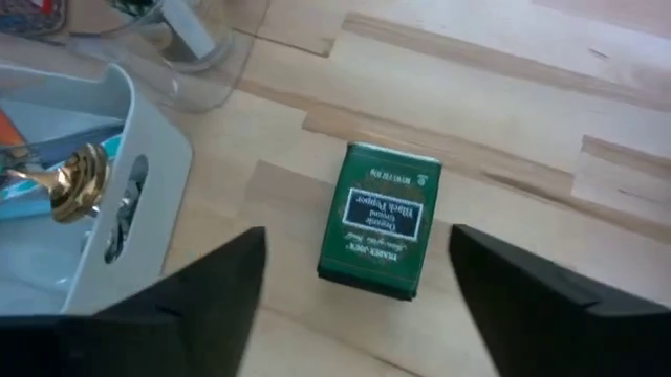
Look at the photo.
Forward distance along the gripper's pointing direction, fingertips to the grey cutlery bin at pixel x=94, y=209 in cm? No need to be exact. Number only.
6
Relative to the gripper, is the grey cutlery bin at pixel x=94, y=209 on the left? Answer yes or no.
yes
